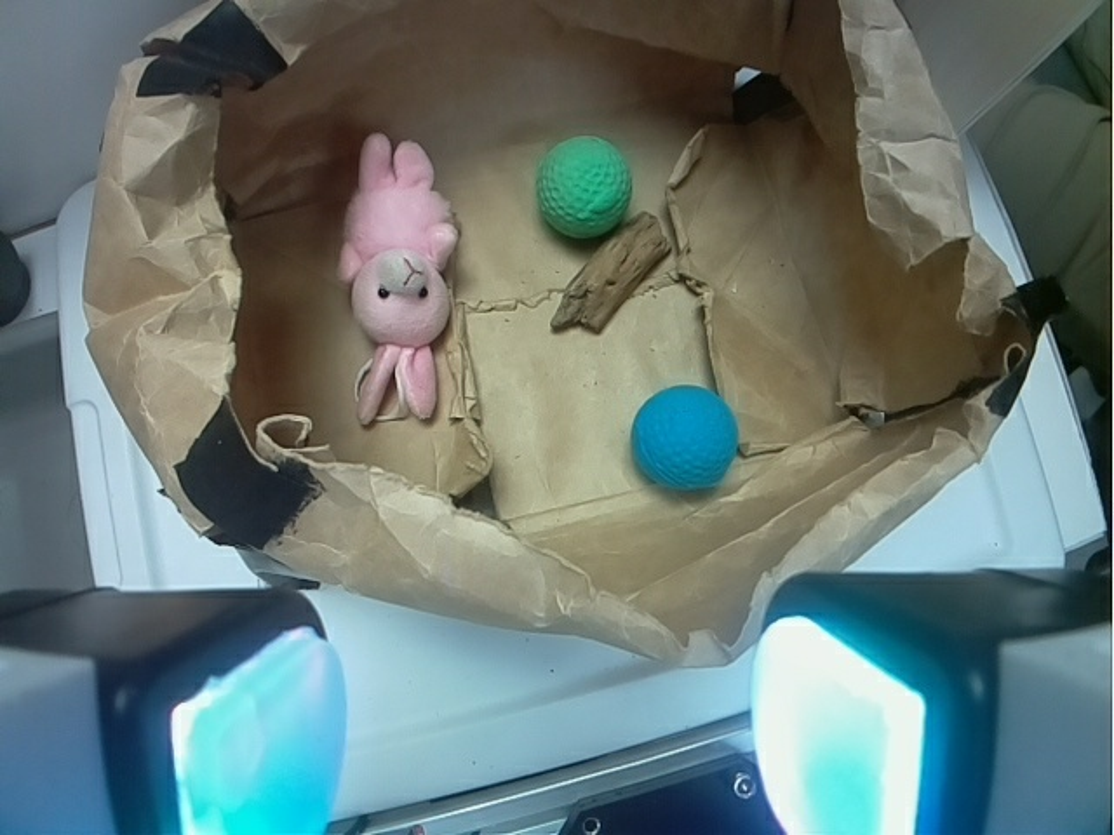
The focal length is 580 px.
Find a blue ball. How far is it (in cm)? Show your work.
Pixel: (684, 439)
Edges: (632, 438), (738, 438)
Apparent size = 738 - 632 = 106 px
True size ~ 3.9 cm
Depth = focal length * true size / apparent size = 580 * 3.9 / 106 = 21.3 cm
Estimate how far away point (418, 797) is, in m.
0.218
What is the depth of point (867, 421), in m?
0.226
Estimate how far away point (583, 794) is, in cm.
21.8
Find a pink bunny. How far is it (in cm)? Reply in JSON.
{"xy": [399, 279], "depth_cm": 20.8}
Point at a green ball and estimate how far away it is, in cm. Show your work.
Pixel: (585, 187)
Edges: (583, 136), (583, 239)
Apparent size = 239 - 136 = 103 px
True size ~ 4.0 cm
Depth = focal length * true size / apparent size = 580 * 4.0 / 103 = 22.5 cm
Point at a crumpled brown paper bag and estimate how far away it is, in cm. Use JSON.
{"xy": [157, 263], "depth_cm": 14.2}
